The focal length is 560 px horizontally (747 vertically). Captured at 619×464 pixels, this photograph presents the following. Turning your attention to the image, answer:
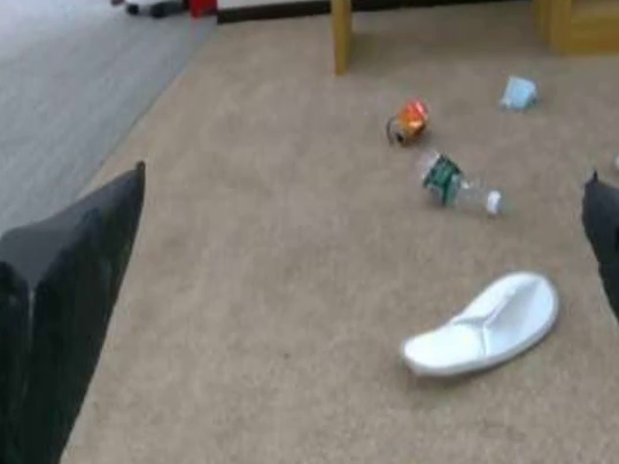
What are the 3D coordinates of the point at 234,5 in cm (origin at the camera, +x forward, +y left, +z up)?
(220.7, 29.2, 67.9)

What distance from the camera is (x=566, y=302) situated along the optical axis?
0.806 meters

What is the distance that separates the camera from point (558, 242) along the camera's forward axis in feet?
2.984

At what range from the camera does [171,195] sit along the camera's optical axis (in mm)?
1197

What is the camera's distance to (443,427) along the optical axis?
0.675m

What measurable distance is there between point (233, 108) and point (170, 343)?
78.6 cm

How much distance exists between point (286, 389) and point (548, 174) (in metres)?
0.641

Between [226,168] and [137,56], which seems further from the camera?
[137,56]

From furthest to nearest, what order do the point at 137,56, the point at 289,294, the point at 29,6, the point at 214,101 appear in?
1. the point at 29,6
2. the point at 137,56
3. the point at 214,101
4. the point at 289,294

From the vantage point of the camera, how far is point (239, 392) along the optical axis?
0.758m

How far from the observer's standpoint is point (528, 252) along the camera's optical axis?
904mm

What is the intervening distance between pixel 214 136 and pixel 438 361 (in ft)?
2.826

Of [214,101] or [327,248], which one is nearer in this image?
[327,248]

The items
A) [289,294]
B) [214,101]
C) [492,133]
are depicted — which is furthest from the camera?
[214,101]

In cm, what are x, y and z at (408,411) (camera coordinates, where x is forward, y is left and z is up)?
(69.9, -12.5, -16.7)

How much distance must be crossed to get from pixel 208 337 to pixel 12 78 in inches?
62.29

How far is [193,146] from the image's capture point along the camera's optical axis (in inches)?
54.27

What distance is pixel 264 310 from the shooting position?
0.878 metres

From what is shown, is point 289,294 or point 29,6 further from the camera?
point 29,6

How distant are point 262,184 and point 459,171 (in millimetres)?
412

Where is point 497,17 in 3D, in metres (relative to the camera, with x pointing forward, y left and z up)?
(1.880, -0.651, 0.554)

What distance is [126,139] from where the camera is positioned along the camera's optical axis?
57.20 inches

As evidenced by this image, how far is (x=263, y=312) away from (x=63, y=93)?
1.266m
